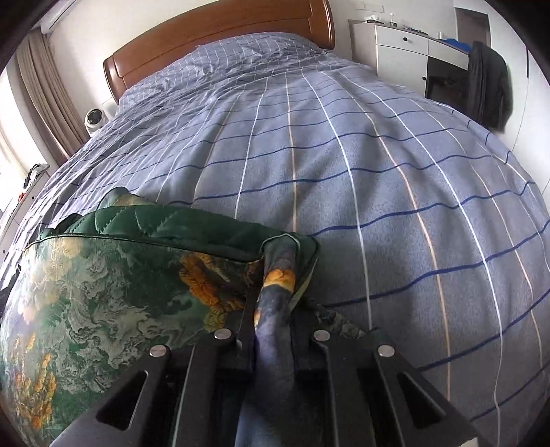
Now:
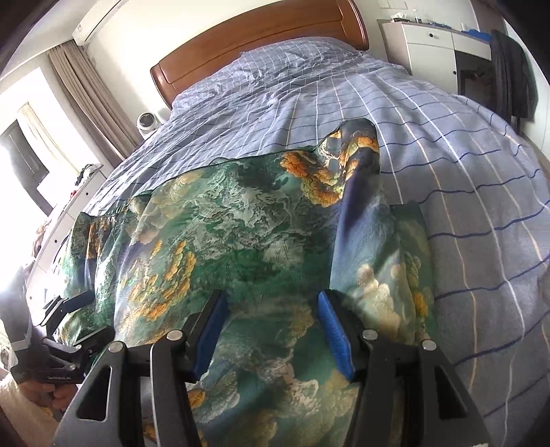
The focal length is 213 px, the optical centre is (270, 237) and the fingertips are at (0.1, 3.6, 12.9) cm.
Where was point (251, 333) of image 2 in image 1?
out of view
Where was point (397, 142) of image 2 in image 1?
[367, 168]
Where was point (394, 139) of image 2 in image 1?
[361, 161]
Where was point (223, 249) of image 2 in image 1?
[79, 385]
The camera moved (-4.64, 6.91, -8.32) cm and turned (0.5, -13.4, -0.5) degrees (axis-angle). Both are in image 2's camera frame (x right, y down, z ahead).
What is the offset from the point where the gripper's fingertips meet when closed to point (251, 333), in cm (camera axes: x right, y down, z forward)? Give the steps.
Same point in image 1: out of view, so can't triangulate
Depth ≈ 11.0 cm
Right of the camera ≈ -1.1 cm
Down from the camera ≈ 5.4 cm
Offset = (right, down, depth) − fingertips = (-1.1, 5.4, 11.0) − (0.1, 3.6, 12.9) = (-1.2, 1.8, -1.9) cm
Would closing now pinch that exact spot? maybe
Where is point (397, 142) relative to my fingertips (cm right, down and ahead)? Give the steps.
Same point in image 1: (367, 168)
Lens distortion: too large to triangulate
Depth ≈ 22.1 cm
Right of the camera ≈ 16.6 cm
Down from the camera ≈ -12.4 cm
Offset = (right, down, depth) − fingertips = (16.6, -12.4, 22.1) − (0.1, 3.6, 12.9) = (16.5, -16.0, 9.2) cm
Would closing now pinch that exact spot? no
